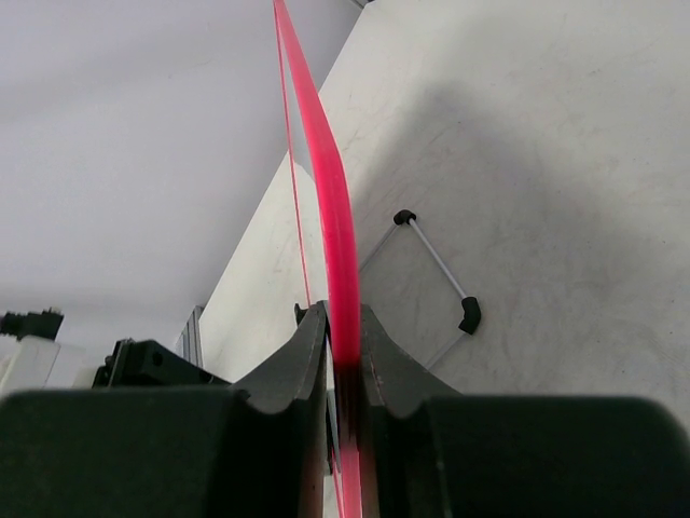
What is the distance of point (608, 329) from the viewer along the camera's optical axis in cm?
21.5

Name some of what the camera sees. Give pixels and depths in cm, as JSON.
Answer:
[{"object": "pink strip", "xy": [336, 227], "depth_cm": 10.2}]

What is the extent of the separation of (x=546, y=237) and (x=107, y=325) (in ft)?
2.967

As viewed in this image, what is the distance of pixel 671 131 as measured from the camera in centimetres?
22.8

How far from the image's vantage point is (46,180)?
747 millimetres

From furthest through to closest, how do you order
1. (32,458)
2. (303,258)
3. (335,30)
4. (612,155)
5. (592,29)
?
(335,30) > (303,258) > (592,29) > (612,155) > (32,458)

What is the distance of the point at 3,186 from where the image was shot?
0.728 m

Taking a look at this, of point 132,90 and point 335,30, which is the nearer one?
point 132,90

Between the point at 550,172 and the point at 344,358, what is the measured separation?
242 millimetres

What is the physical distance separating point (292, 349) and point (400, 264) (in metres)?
0.288

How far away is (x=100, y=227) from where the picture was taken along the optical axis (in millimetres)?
808

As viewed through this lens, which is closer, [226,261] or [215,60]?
[215,60]

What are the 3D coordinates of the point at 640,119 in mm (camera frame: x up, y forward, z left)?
(85, 244, -173)

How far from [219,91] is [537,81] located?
62.2 centimetres

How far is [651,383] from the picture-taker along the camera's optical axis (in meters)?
0.191

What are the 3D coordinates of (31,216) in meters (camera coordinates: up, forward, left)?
(0.088, 0.761, 0.575)

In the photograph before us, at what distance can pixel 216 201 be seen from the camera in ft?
2.819

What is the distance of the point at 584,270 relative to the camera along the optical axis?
0.237 m
